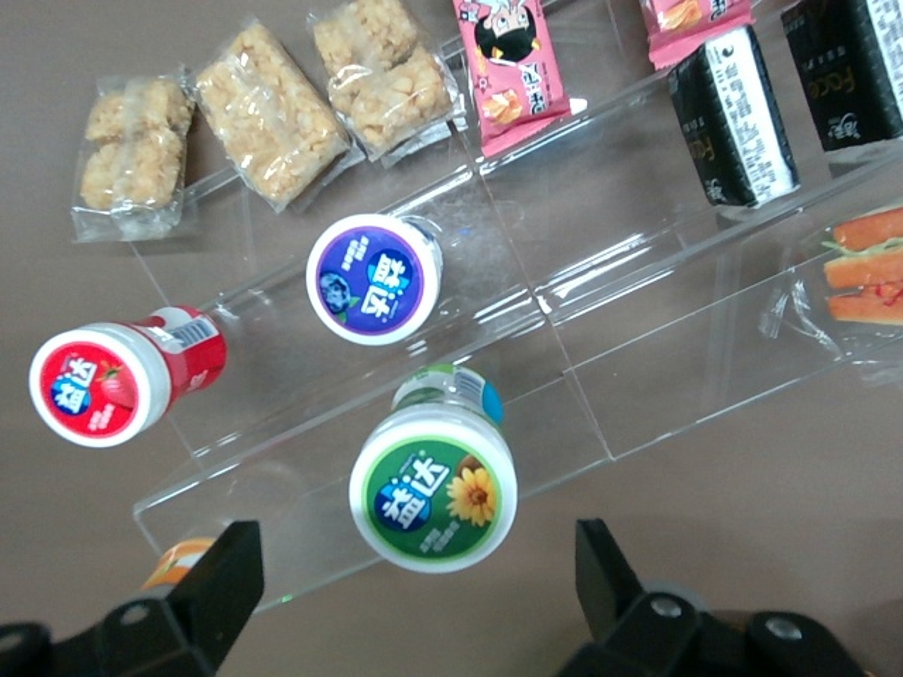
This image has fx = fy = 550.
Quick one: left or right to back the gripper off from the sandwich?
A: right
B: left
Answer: B
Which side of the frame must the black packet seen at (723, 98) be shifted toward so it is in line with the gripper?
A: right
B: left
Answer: B
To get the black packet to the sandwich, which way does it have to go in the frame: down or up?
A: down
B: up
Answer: A
